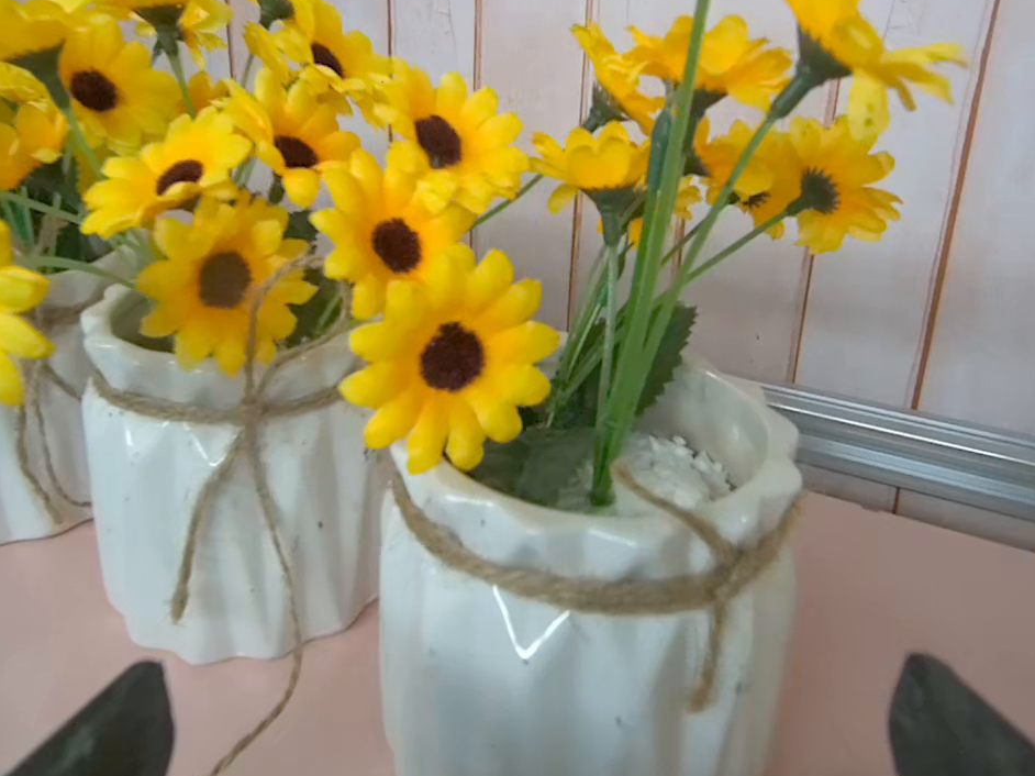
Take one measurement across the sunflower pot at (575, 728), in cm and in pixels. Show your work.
Real size ≈ 7.8 cm
Edges: (381, 634), (786, 647)
Apparent size = √((786 − 381)² + (647 − 634)²) = 405 px
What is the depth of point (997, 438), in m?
0.393
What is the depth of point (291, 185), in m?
0.154
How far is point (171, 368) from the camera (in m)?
0.171
